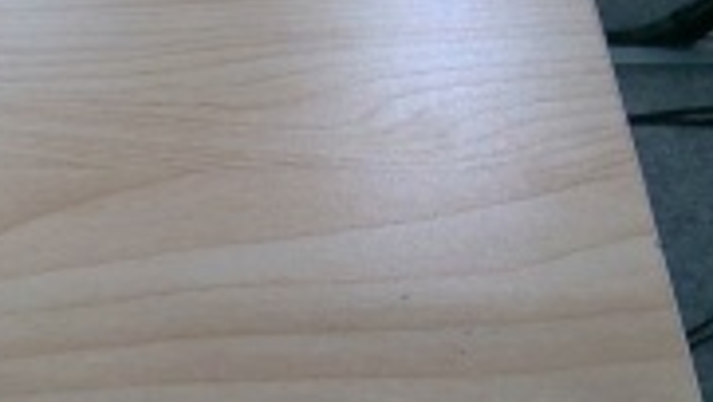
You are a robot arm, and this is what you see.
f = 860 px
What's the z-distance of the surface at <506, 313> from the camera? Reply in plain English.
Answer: Approximately 0.150 m.
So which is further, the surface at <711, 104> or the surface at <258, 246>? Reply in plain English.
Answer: The surface at <711, 104> is the more distant one.
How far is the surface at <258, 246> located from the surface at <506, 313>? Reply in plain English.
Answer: I get 0.047 m.
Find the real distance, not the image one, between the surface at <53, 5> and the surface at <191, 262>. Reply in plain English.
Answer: Approximately 0.108 m.
